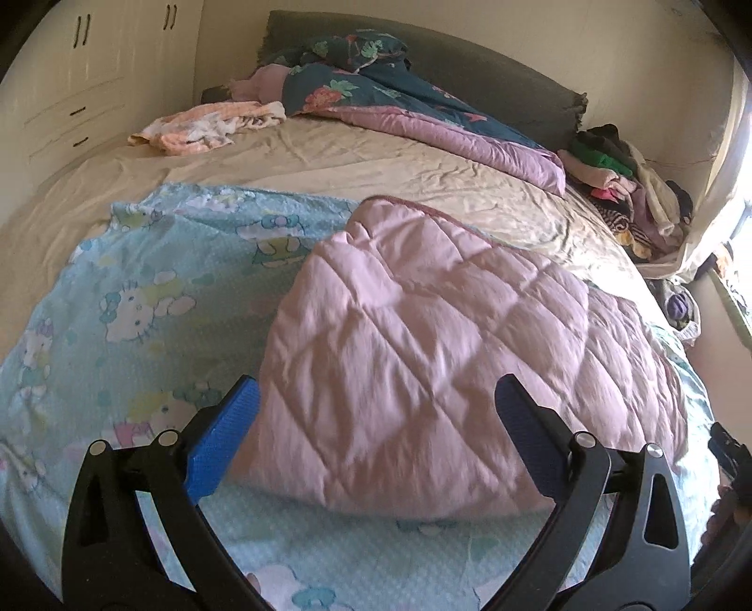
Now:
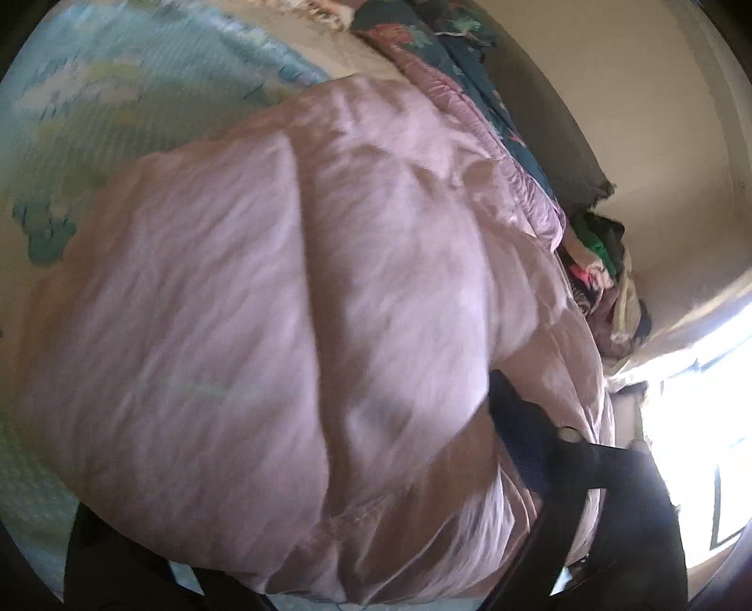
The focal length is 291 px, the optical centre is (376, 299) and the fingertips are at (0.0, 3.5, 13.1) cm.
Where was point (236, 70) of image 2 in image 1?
[235, 243]
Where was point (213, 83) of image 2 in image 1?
[229, 263]
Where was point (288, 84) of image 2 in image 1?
[272, 232]
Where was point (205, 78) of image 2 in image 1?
[222, 262]
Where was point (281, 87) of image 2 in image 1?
[269, 237]
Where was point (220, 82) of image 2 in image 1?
[232, 260]
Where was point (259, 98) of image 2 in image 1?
[262, 258]
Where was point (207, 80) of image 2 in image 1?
[224, 263]
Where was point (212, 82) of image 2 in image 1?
[228, 262]
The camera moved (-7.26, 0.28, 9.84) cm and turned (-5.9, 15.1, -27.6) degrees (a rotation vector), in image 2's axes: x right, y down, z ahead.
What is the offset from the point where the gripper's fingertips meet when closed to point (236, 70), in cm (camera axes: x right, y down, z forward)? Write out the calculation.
Same point in image 1: (235, 243)
Lens distortion: too large to triangulate
Depth ≈ 16.3 cm
Right of the camera ≈ -11.6 cm
Down from the camera ≈ -19.0 cm
From the fingertips = (right, down, depth) - fingertips = (-11.6, -19.0, 16.3) - (0.0, 3.5, 13.1) = (-11.6, -22.5, 3.2) cm
Would closing now pinch that exact spot? no
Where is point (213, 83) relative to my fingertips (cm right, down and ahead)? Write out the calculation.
Same point in image 1: (229, 263)
Lens distortion: too large to triangulate
Depth ≈ 14.5 cm
Right of the camera ≈ -12.2 cm
Down from the camera ≈ -16.1 cm
From the fingertips = (right, down, depth) - fingertips = (-12.2, -16.1, 14.5) - (0.0, 3.5, 13.1) = (-12.2, -19.6, 1.4) cm
Would closing now pinch that exact spot? no
